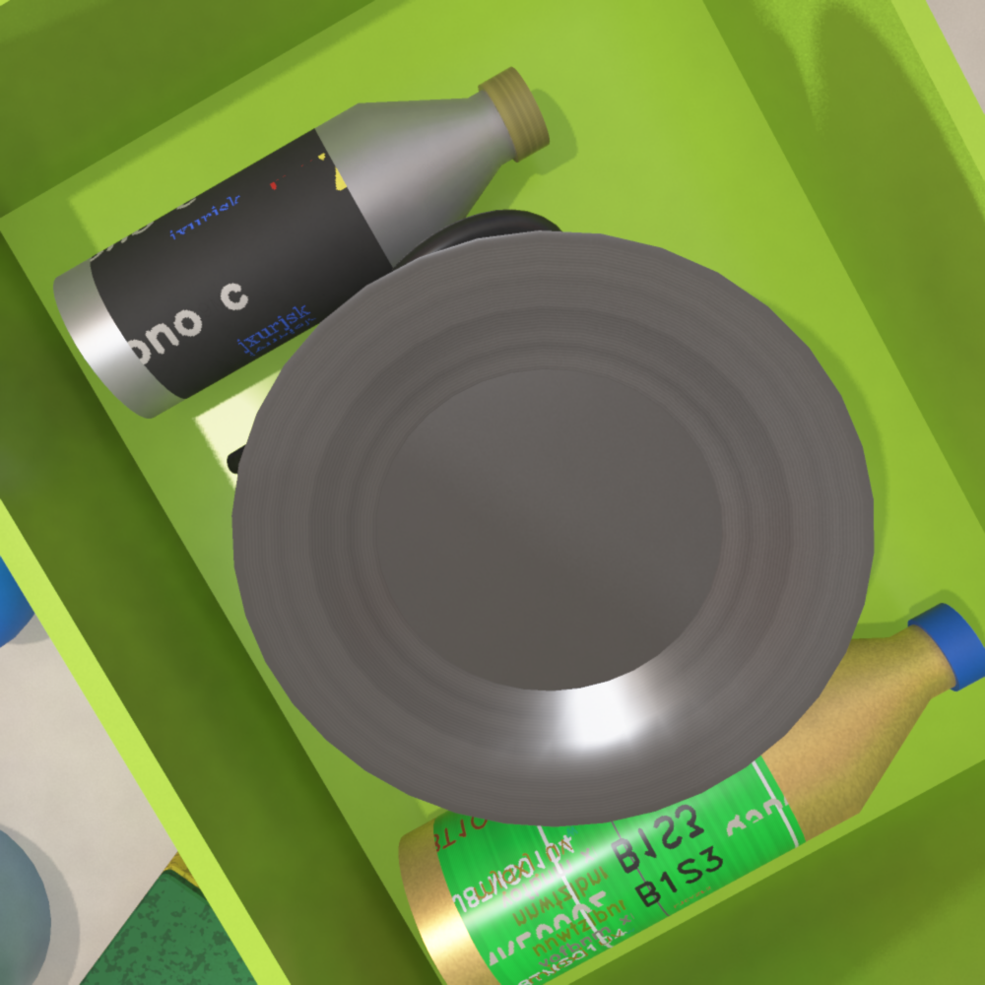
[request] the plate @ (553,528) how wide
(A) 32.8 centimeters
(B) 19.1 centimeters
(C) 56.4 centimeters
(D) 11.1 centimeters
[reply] (B) 19.1 centimeters
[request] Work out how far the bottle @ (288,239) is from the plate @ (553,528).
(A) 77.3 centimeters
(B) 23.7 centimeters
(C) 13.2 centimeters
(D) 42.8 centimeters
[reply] (C) 13.2 centimeters
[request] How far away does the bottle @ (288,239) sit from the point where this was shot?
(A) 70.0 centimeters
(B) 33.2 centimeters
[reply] (B) 33.2 centimeters
